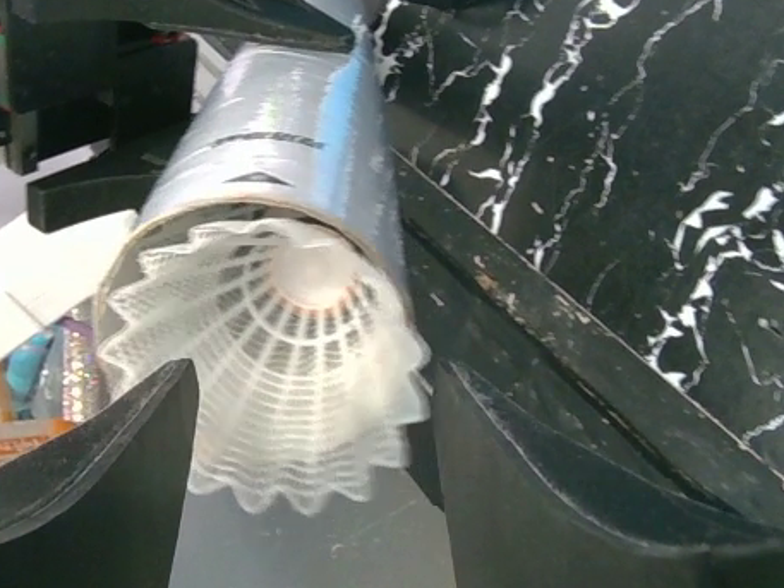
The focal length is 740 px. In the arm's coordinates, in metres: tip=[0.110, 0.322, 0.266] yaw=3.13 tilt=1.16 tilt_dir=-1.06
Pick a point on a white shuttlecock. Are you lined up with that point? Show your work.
White shuttlecock: pixel (263, 302)
Going straight down, the gripper lands at: (358, 376)
Error right in the image: about -0.017 m
Error up in the image: about 0.016 m
Image right, in the arm's axes = (cos(yaw), sin(yaw)) = (cos(3.13), sin(3.13)) = (-1.000, 0.012)
Image up, in the arm's axes = (-sin(yaw), cos(yaw)) = (-0.012, -1.000)
Move = error right * image right + error up * image up = -0.017 * (-1.000, 0.012) + 0.016 * (-0.012, -1.000) = (0.017, -0.016) m
Target = tip + move = (0.110, 0.322) + (0.017, -0.016) = (0.127, 0.306) m
Distance to move = sqrt(0.017^2 + (-0.016)^2) = 0.023 m
Lined up (within 0.02 m)? 0.023 >= 0.02, so no
